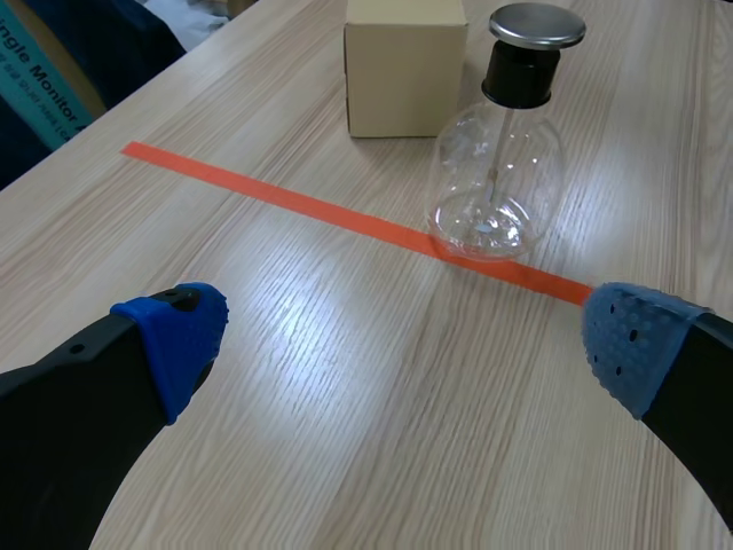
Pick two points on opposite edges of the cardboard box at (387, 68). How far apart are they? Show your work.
Actual size ≈ 9.7 cm
Opposite edges: (345, 68), (462, 68)
Size in the image = 462 - 345 = 117 px
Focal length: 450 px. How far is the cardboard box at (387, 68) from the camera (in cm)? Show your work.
Distance from the camera = focal length · actual size / size in the image = 450 · 9.7 / 117 = 37.3 cm
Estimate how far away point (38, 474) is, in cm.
6.3
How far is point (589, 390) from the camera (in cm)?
27.2
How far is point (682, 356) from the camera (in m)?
0.08
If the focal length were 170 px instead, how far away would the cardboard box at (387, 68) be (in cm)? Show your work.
Distance from the camera = focal length · actual size / size in the image = 170 · 9.7 / 117 = 14.1 cm
